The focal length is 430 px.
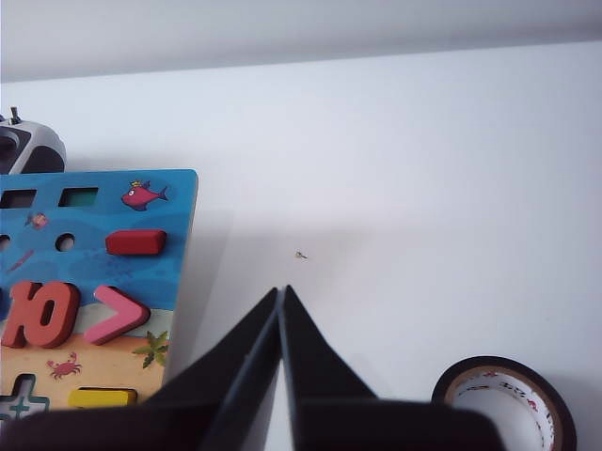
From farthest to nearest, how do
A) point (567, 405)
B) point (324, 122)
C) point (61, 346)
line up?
1. point (324, 122)
2. point (61, 346)
3. point (567, 405)

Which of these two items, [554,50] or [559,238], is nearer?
[559,238]

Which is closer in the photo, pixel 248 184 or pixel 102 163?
pixel 248 184

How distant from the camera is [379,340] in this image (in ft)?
0.83

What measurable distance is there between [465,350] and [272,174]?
0.21 m

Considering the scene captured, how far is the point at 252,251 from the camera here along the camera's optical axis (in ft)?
1.03

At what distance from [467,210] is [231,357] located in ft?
0.87

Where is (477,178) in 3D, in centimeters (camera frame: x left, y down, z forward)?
(-13.0, -3.4, 32.7)

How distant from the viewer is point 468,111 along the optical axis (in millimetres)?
383

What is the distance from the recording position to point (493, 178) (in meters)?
0.33

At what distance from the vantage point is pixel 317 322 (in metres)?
0.27

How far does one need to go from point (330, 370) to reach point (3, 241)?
0.30 meters

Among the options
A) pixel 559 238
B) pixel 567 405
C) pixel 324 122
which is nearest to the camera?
pixel 567 405

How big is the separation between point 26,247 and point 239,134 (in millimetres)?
207

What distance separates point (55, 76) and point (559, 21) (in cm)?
60.1

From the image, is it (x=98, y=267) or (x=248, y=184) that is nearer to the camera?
(x=98, y=267)

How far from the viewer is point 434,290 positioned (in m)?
0.27

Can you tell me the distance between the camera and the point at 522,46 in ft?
1.45

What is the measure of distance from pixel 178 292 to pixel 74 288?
6.2 centimetres

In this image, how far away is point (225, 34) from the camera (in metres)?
0.51

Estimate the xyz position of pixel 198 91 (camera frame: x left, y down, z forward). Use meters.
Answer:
(0.121, -0.149, 0.483)

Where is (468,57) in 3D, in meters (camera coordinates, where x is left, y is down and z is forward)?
(-0.167, -0.171, 0.442)

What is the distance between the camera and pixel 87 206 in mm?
284
